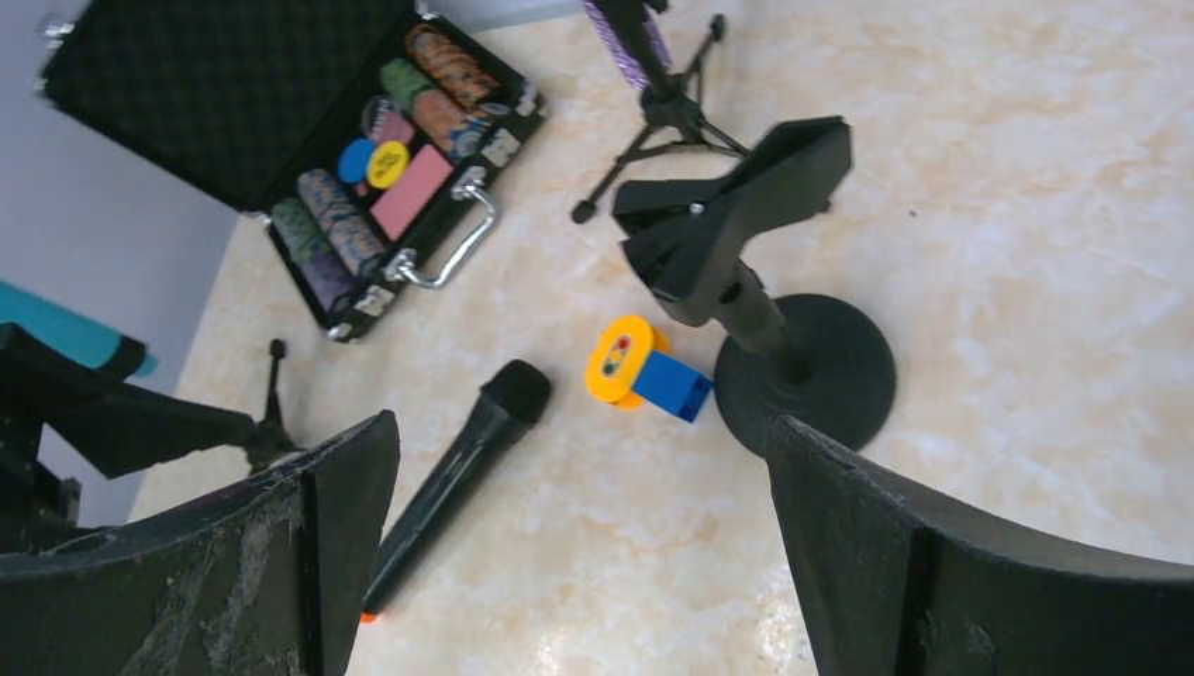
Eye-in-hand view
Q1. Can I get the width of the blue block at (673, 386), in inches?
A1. 1.2 inches

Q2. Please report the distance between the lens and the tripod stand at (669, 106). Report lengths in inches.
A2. 16.0 inches

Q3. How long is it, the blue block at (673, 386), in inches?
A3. 1.8 inches

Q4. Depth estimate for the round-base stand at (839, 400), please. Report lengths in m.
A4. 0.356 metres

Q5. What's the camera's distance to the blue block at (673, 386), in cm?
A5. 39.1 centimetres

